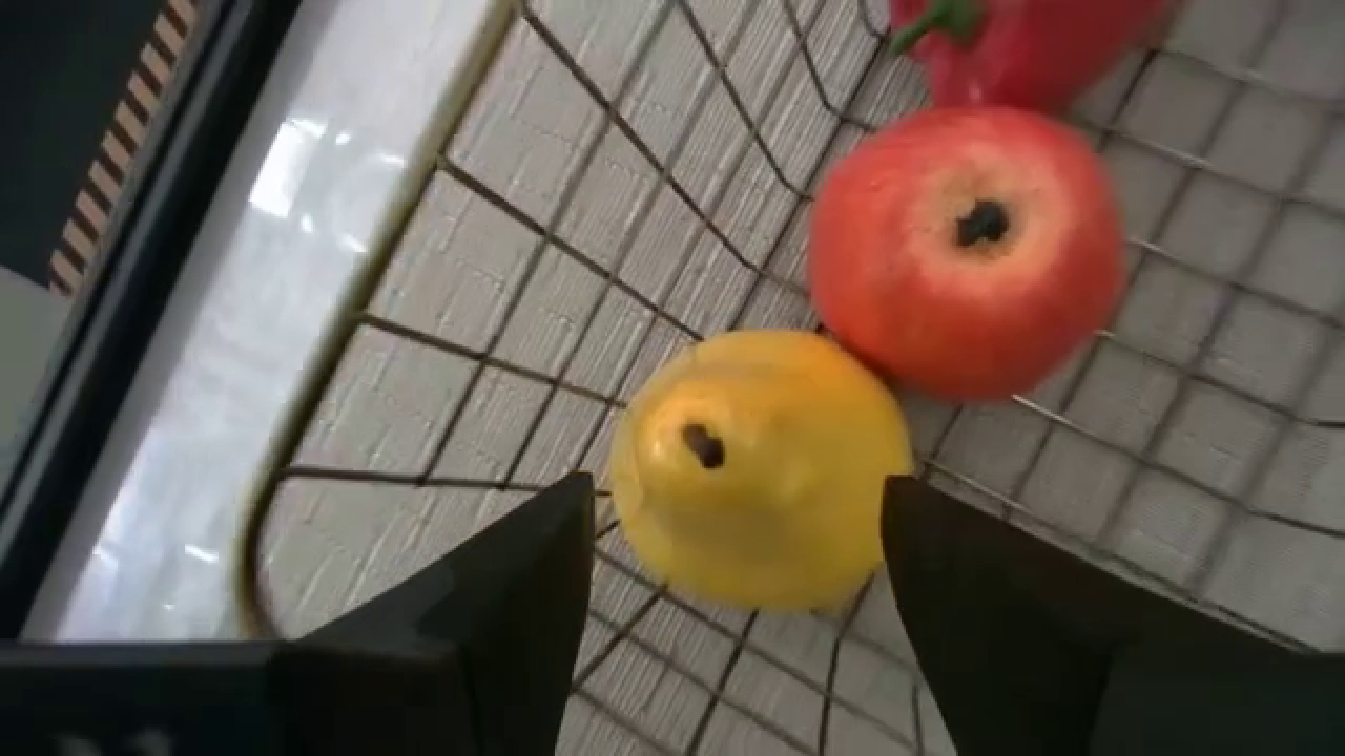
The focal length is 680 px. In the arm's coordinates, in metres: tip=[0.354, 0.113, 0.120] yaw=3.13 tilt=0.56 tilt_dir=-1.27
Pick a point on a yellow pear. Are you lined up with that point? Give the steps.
Yellow pear: pixel (761, 467)
Where the gripper would land: (754, 503)
Offset right in the image ≈ 0.002 m
Offset up in the image ≈ 0.006 m
Image right, in the arm's axes = (cos(yaw), sin(yaw)) = (cos(3.13), sin(3.13)) = (-1.000, 0.012)
Image up, in the arm's axes = (-sin(yaw), cos(yaw)) = (-0.012, -1.000)
Move = offset right × image right + offset up × image up = 0.002 × (-1.000, 0.012) + 0.006 × (-0.012, -1.000) = (-0.002, -0.006) m
Target = tip + move = (0.354, 0.113) + (-0.002, -0.006) = (0.352, 0.107) m
Length of the move = √((-0.002)² + (-0.006)²) = 0.006 m
Lined up (within 0.02 m)? 0.006 < 0.02, so yes
